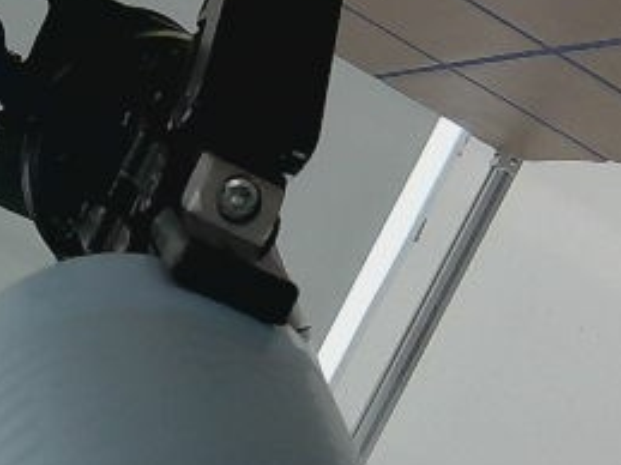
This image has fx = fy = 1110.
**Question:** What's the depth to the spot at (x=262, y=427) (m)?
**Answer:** Approximately 0.145 metres

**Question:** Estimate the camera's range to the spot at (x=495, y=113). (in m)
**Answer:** Approximately 1.464 metres

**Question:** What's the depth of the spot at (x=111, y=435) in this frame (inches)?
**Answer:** Approximately 5.5 inches

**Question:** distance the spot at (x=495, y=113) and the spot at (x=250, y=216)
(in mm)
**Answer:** Approximately 1289 millimetres

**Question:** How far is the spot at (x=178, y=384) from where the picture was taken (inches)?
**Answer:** Approximately 5.9 inches

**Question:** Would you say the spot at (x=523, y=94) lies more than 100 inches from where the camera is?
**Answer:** Nope

